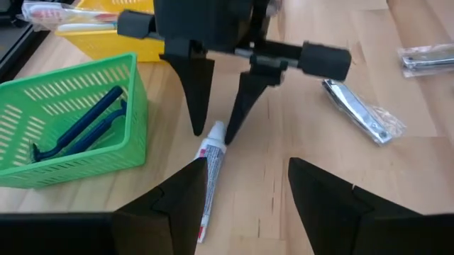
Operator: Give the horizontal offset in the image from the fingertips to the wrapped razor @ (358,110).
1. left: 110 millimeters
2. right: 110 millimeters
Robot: 2. right: 110 millimeters
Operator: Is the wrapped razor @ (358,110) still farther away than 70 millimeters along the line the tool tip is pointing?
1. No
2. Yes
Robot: 2. Yes
